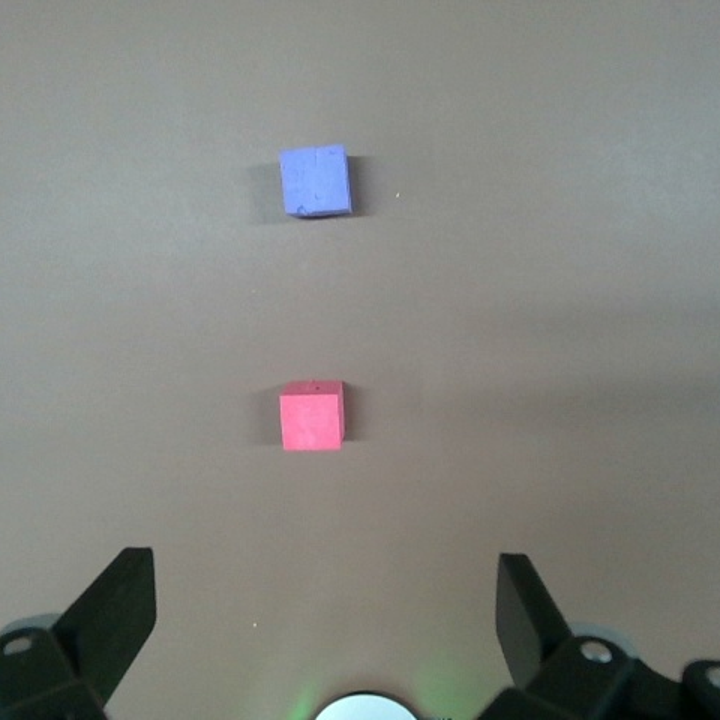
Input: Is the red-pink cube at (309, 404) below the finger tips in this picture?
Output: No.
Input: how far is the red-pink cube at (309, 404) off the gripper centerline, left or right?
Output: Left 5 cm.
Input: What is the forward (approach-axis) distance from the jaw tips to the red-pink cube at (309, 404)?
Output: 43 cm.
